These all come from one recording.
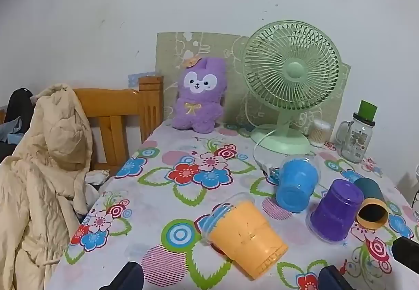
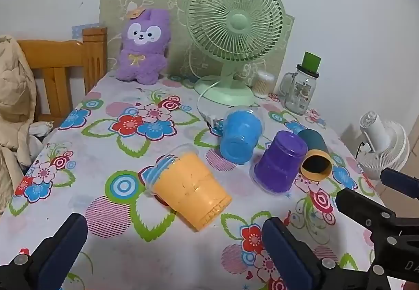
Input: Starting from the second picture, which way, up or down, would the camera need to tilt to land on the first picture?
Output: up
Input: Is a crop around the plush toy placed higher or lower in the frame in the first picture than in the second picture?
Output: lower
